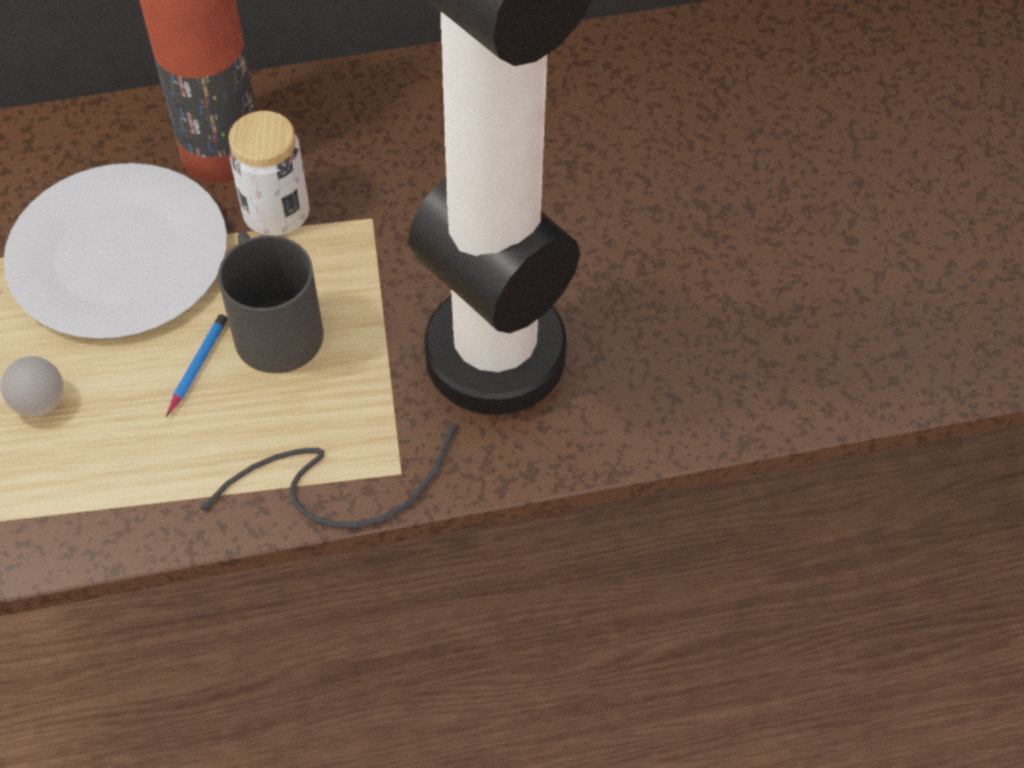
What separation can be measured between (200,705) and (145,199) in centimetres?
97.4

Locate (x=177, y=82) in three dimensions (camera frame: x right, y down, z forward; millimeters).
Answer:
(-326, -293, 1558)

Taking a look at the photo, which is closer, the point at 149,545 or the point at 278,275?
the point at 149,545

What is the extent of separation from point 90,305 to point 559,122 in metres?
0.529

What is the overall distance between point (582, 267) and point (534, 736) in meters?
0.958

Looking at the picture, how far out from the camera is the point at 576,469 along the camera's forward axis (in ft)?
4.879

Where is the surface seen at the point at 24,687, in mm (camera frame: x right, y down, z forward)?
(-724, 451, 2378)

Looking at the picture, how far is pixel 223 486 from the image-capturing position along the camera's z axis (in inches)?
57.89

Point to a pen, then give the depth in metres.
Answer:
(197, 362), 1.540 metres

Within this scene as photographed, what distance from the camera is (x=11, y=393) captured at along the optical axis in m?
1.479

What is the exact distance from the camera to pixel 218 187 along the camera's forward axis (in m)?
1.674

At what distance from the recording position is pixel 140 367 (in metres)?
1.549

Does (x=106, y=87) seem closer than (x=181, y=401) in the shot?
No

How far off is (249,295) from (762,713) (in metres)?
1.159

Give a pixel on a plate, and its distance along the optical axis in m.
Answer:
(115, 250), 1.623 m

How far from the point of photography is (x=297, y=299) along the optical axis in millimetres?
1467

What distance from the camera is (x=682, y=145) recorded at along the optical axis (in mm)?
1705

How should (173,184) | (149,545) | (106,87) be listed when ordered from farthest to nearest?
(106,87), (173,184), (149,545)

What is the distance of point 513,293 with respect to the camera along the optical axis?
1.367 metres
